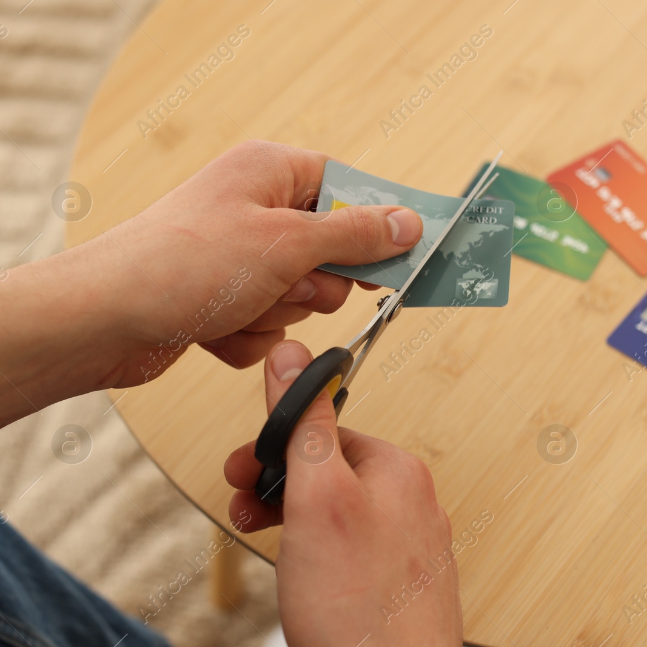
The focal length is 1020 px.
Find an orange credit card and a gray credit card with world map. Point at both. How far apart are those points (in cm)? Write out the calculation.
Orange credit card: pixel (631, 207), depth ≈ 50.2 cm
Gray credit card with world map: pixel (458, 252), depth ≈ 45.3 cm
Difference in the image plane ≈ 9.0 cm
Depth difference = 50.2 - 45.3 = 4.9 cm
Distance = √(difference in the image plane² + depth difference²) = √(9.0² + 4.9²) = 10.2 cm
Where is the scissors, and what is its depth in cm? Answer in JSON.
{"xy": [336, 372], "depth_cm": 38.8}
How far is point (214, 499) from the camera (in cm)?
43.0
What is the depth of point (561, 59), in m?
0.539
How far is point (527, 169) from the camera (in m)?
0.509
